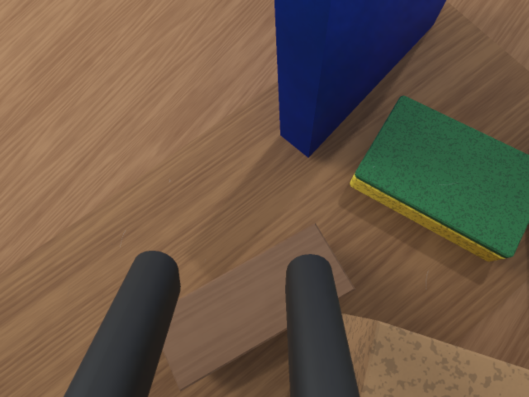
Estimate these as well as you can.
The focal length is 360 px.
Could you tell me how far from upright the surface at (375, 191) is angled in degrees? 1
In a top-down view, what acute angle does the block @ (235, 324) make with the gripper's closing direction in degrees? 30
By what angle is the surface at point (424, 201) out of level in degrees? 0
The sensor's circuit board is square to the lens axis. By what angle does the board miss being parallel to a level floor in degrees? 16
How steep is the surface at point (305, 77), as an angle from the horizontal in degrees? 90
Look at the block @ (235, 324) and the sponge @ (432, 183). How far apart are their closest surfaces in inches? 2.0
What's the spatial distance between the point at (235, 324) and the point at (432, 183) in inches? 6.2
